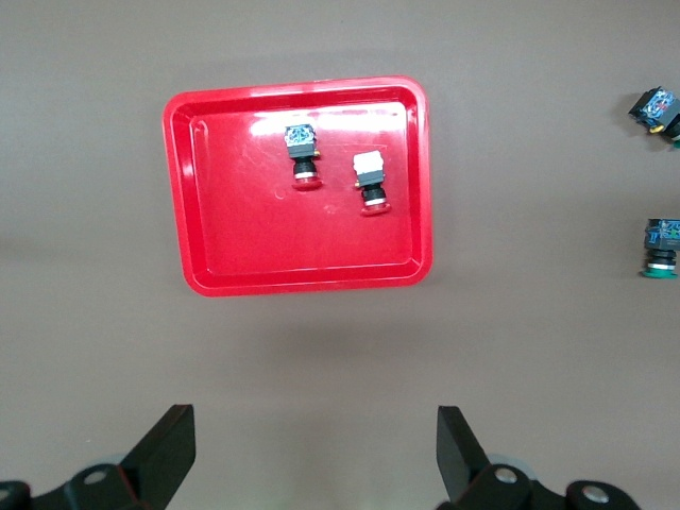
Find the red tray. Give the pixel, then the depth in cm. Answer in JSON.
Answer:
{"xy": [308, 282], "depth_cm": 55.0}

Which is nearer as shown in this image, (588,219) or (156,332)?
(588,219)

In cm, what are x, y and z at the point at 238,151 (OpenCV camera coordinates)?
(-13.9, -14.4, 54.6)

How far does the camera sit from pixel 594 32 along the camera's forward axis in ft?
1.666

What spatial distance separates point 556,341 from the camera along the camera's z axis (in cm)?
58.4

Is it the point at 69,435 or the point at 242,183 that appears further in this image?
the point at 69,435

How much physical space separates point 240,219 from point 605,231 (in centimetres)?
49.5

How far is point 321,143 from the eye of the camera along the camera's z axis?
21.33 inches

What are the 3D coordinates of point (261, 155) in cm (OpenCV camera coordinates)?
(-10.8, -13.8, 54.6)

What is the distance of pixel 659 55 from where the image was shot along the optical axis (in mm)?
511

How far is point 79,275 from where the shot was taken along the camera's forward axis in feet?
1.915

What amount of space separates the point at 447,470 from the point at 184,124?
0.525m

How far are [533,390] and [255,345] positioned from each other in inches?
16.21

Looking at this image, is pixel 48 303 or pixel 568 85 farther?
pixel 48 303

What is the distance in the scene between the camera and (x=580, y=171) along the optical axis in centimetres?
54.0

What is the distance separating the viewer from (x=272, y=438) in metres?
0.625

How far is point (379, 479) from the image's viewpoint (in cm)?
63.5

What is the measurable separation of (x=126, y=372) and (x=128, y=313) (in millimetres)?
92
